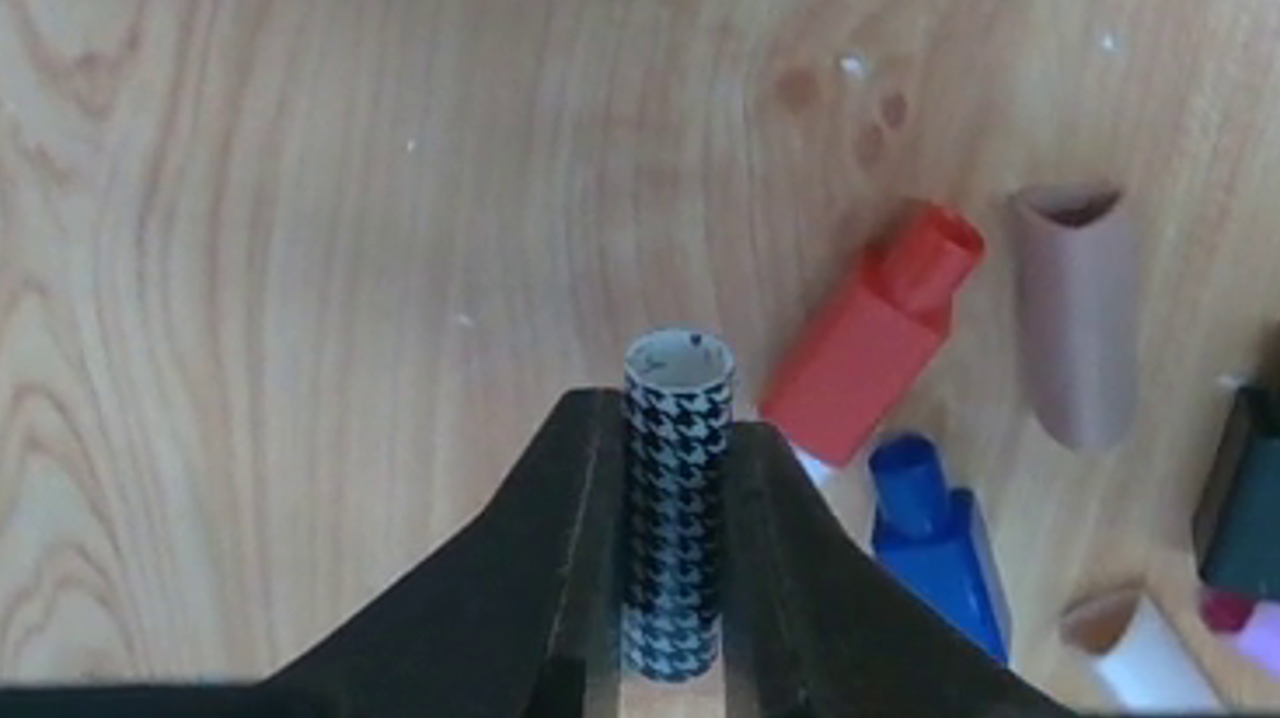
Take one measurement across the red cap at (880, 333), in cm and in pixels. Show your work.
Physical span: about 1.3 cm
Edge pixels: (834, 298), (922, 366)
Apparent span = sqrt((922 - 834)^2 + (366 - 298)^2) = 111 px
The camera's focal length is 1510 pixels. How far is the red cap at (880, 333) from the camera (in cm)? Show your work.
Distance from the camera = focal length * physical span / apparent span = 1510 * 1.3 / 111 = 17.7 cm
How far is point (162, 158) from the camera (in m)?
0.20
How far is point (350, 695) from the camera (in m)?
0.08
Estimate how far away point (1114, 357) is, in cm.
17.5
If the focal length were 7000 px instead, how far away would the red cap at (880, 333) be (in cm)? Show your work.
Distance from the camera = focal length * physical span / apparent span = 7000 * 1.3 / 111 = 82.0 cm
